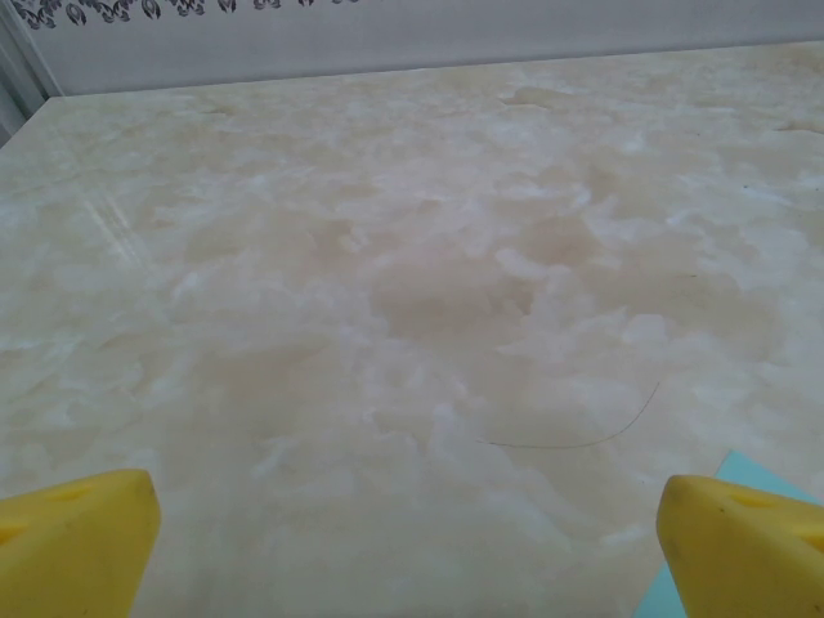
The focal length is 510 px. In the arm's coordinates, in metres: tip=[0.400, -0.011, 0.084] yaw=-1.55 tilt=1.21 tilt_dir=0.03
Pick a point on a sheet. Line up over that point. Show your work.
Sheet: at (743, 466)
Where the gripper would land: (410, 602)
Error right in the image ≈ 0.110 m
Error up in the image ≈ 0.039 m
Image right, in the arm's axes = (cos(yaw), sin(yaw)) = (cos(-1.55), sin(-1.55)) = (0.021, -1.000)
Image up, in the arm's axes = (-sin(yaw), cos(yaw)) = (1.000, 0.021)
Move = error right × image right + error up × image up = 0.110 × (0.021, -1.000) + 0.039 × (1.000, 0.021) = (0.041, -0.109) m
Goal = tip + move = (0.400, -0.011) + (0.041, -0.109) = (0.441, -0.120) m
Length of the move = √(0.041² + (-0.109)²) = 0.116 m
Already lined up (within 0.02 m)? 0.116 ≥ 0.02, so no
